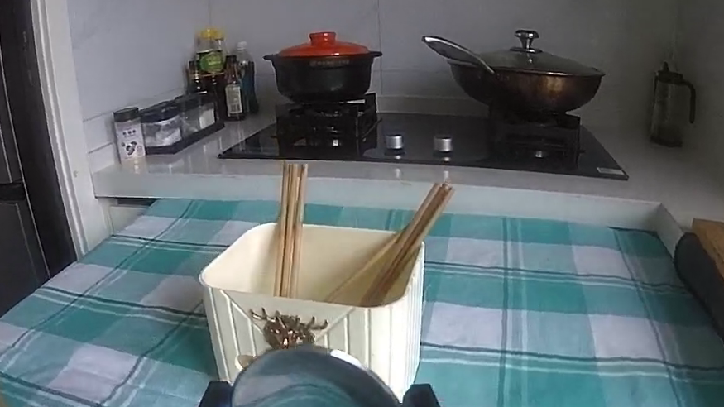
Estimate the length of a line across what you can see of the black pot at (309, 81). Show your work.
Actual size ≈ 20.0 cm
Opposite edges: (275, 79), (370, 76)
Apparent size = √((370 - 275)² + (79 - 76)²) = 95 px
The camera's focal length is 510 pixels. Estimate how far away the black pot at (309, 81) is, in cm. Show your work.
Depth = focal length × actual size / apparent size = 510 × 20.0 / 95 = 107.4 cm
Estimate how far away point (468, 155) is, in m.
0.88
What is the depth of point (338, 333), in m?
0.36
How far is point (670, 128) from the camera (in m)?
0.96
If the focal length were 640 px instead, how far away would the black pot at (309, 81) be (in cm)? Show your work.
Depth = focal length × actual size / apparent size = 640 × 20.0 / 95 = 134.7 cm
